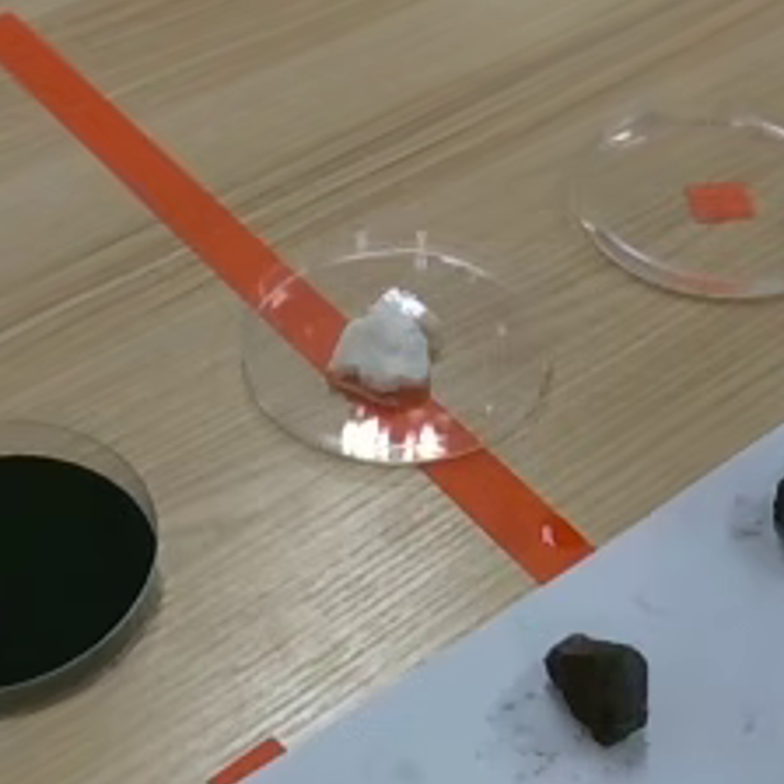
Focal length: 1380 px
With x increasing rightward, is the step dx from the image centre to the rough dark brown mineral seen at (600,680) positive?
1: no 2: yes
2: yes
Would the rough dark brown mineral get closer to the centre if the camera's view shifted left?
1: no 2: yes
1: no
